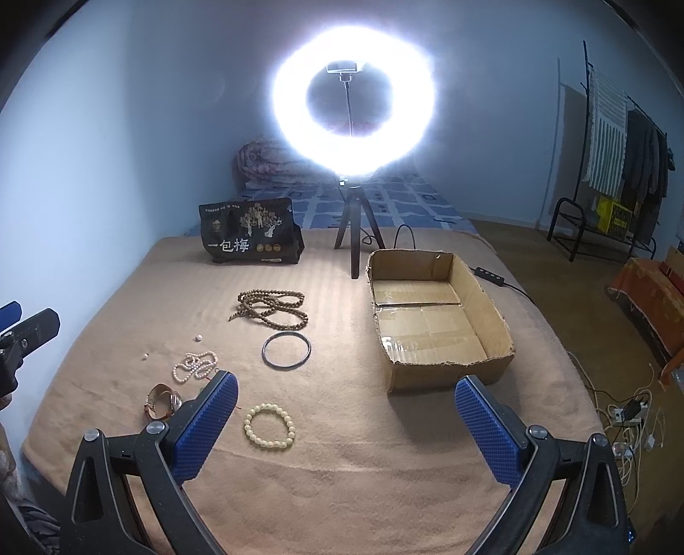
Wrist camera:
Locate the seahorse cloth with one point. can't see any seahorse cloth
Would you say point <410, 452> lies more than 100 millimetres from where the camera is? yes
Is there a tan blanket in this image? yes
Find an open cardboard box and give the pixel. <491, 316>
